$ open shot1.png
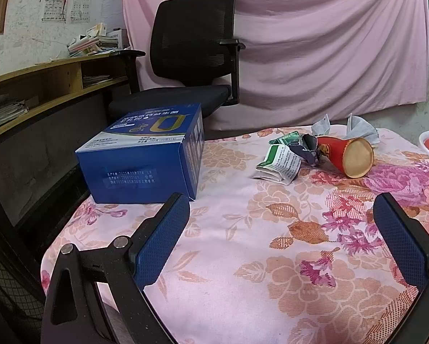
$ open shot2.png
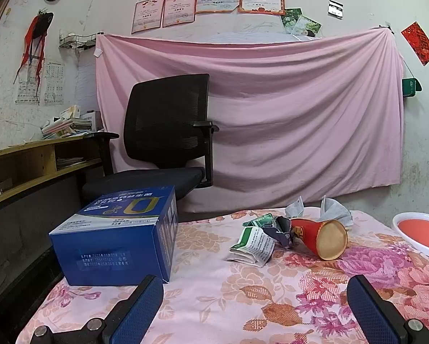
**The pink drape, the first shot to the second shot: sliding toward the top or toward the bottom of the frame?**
Toward the bottom.

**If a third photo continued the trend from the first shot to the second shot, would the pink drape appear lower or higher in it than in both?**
Lower.

